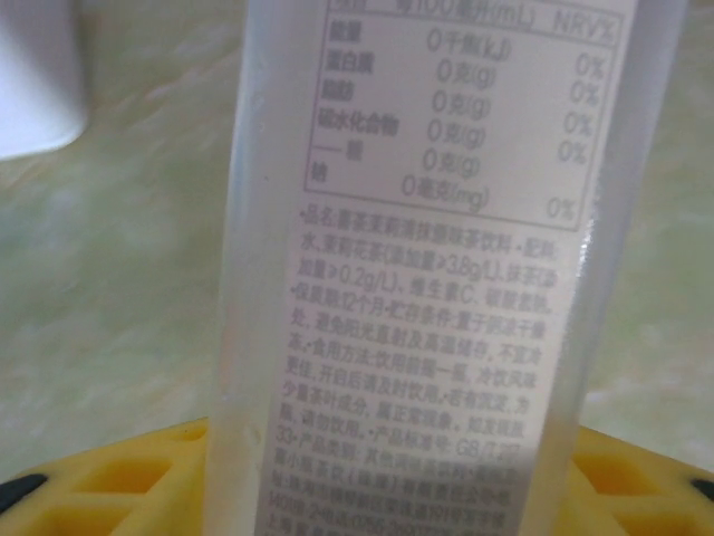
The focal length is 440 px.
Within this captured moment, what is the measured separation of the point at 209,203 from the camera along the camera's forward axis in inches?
10.16

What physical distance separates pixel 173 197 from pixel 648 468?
0.254 metres

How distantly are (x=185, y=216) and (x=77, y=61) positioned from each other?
0.374 ft

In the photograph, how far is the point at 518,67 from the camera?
4.8 centimetres

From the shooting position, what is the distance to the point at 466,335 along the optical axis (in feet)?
0.174

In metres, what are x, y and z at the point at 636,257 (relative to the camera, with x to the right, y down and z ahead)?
(0.181, -0.007, 0.281)

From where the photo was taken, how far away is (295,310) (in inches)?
2.17

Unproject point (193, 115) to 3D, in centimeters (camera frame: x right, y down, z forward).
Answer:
(-10.2, -9.4, 27.1)

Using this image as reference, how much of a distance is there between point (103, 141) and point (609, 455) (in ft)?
0.953

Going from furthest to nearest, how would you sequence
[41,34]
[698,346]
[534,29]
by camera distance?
[698,346] > [41,34] > [534,29]

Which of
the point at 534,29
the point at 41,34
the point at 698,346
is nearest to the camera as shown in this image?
the point at 534,29

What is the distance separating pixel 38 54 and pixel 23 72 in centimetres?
1.5

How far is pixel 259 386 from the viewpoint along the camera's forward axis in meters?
0.057

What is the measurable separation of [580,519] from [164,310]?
0.230m

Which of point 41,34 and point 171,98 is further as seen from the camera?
point 171,98

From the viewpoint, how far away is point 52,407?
0.222 meters

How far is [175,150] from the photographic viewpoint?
0.264 metres

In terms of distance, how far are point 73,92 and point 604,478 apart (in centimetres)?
28.6

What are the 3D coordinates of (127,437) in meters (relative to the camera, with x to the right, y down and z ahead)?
(-0.118, 0.087, 0.223)

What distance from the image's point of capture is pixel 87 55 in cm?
27.2

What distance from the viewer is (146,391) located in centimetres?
22.9

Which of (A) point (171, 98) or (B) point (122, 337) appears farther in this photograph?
(A) point (171, 98)

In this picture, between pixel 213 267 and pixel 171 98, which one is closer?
pixel 213 267
